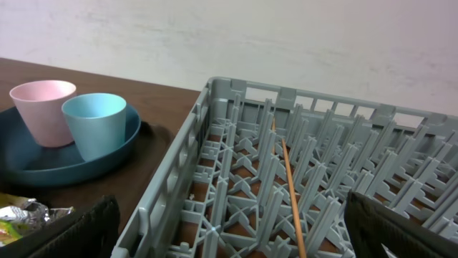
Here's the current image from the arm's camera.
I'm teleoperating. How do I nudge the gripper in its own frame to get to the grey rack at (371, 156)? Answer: right 26.4cm; down 15.4cm; forward 29.6cm
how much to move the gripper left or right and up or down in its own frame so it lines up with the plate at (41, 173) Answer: left 20.1cm; down 7.7cm
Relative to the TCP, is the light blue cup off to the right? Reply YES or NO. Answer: NO
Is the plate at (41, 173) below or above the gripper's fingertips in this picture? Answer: above
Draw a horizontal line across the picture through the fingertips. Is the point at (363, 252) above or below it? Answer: below
